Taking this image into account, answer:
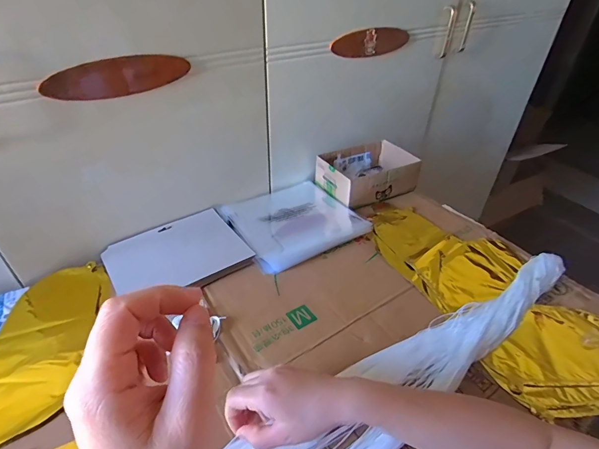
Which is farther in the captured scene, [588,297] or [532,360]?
[588,297]

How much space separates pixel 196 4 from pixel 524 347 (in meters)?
0.72

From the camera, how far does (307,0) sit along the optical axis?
3.106ft

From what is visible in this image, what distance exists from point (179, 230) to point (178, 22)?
0.36 m

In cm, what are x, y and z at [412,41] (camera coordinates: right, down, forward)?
(25.3, -41.1, 80.3)

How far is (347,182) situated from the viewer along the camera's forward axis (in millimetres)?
695

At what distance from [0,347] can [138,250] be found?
222mm

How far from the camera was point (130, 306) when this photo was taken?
0.16m

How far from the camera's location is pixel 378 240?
65.2 centimetres

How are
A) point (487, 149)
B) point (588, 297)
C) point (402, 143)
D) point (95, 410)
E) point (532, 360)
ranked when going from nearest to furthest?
point (95, 410) < point (532, 360) < point (588, 297) < point (402, 143) < point (487, 149)

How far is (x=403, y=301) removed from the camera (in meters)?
0.54

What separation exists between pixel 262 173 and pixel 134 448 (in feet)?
2.08

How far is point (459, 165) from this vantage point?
1.42m

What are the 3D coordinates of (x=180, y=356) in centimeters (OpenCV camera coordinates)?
(-5.3, 5.9, 15.7)

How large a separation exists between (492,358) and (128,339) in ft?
1.56

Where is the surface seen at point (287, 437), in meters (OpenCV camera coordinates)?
(-0.011, 0.187, 0.311)

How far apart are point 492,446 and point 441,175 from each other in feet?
4.29

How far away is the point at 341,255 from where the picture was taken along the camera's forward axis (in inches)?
24.51

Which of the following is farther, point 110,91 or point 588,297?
point 588,297

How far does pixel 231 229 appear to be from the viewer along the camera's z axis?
643mm

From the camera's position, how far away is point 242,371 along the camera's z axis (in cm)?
44.1

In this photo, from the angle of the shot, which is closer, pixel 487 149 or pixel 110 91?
pixel 110 91

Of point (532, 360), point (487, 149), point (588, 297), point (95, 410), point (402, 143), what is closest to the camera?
point (95, 410)
